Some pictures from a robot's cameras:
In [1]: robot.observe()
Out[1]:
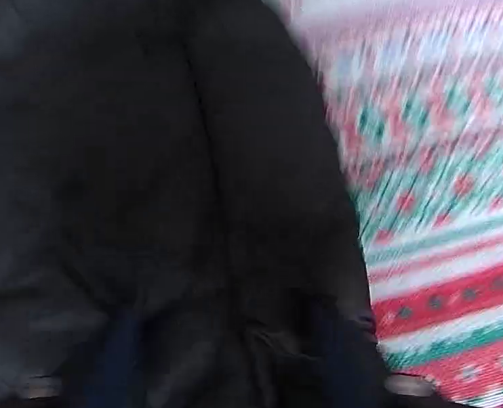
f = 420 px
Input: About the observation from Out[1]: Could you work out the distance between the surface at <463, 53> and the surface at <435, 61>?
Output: 15 millimeters
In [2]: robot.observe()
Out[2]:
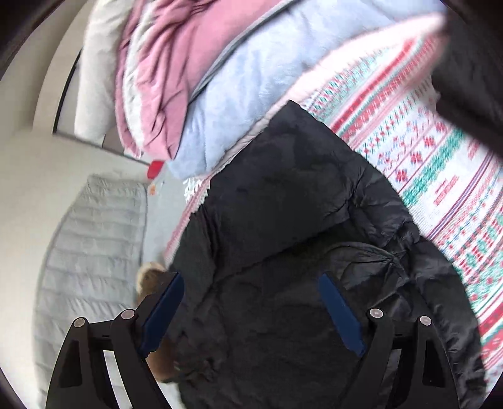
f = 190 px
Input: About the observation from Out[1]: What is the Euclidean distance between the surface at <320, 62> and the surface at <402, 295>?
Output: 100 millimeters
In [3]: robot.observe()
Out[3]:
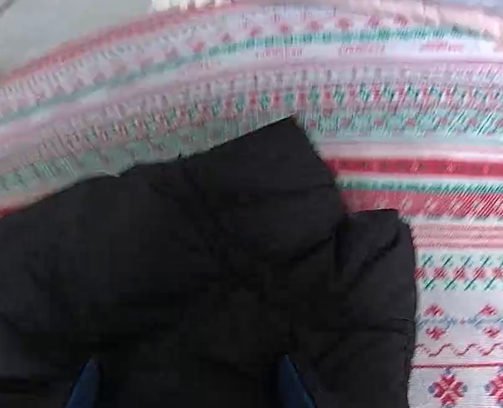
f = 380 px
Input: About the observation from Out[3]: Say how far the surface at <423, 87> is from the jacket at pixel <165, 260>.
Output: 219 millimeters
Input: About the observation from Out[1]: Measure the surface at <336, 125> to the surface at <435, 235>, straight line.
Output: 58 millimeters
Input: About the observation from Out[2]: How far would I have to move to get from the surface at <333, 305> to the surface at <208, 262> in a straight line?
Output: 310 millimeters
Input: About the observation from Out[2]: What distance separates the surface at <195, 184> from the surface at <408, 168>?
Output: 601 millimeters
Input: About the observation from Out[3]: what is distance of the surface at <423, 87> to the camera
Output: 252 millimeters
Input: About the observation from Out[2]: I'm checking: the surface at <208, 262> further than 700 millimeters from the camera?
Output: no
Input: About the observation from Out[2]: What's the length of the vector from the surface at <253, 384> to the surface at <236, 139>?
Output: 446 millimeters
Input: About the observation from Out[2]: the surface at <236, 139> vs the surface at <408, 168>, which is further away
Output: the surface at <236, 139>
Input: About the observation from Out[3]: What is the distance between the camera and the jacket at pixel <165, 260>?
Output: 150 millimeters
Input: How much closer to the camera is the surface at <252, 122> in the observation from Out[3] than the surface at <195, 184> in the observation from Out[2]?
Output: 366 millimeters
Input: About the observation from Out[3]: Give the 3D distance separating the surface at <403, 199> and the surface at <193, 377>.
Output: 140 millimeters
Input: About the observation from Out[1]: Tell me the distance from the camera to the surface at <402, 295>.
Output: 141 millimeters
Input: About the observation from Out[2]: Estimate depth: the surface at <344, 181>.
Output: 188 millimeters
